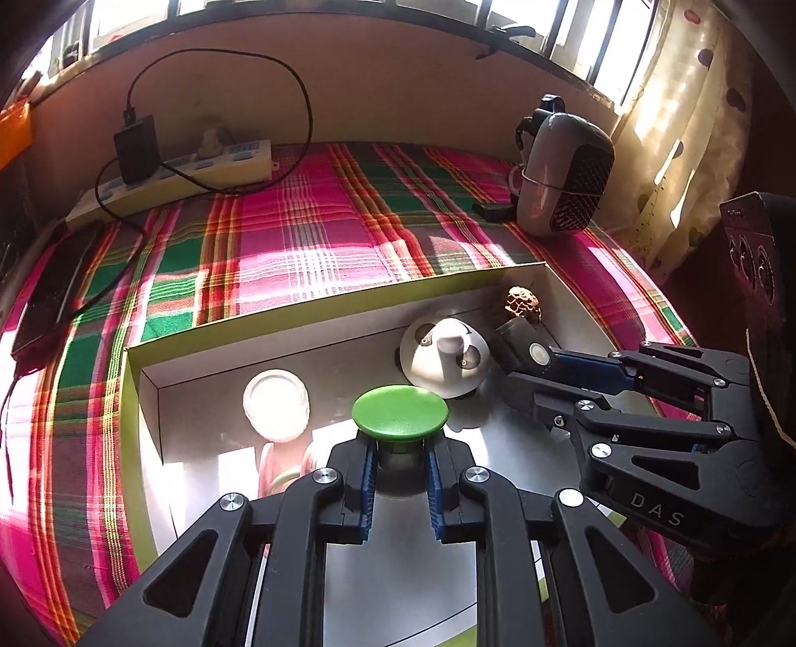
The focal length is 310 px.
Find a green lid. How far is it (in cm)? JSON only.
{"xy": [399, 414], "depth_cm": 9.9}
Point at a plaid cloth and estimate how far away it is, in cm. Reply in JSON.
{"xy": [363, 214], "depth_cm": 24.3}
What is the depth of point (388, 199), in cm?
26.9
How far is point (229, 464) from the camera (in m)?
0.109
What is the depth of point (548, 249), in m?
0.271
